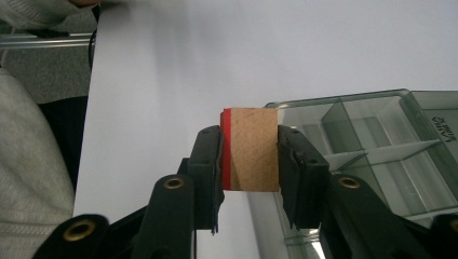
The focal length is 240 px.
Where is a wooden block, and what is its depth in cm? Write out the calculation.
Location: (248, 123)
Edge pixels: (250, 108), (250, 190)
Apparent span = 190 - 108 = 82 px
Physical span ≈ 2.9 cm
Distance from the camera = focal length · physical span / apparent span = 240 · 2.9 / 82 = 8.5 cm
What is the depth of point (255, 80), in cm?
24.4
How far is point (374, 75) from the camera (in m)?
0.260
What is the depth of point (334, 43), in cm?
27.8
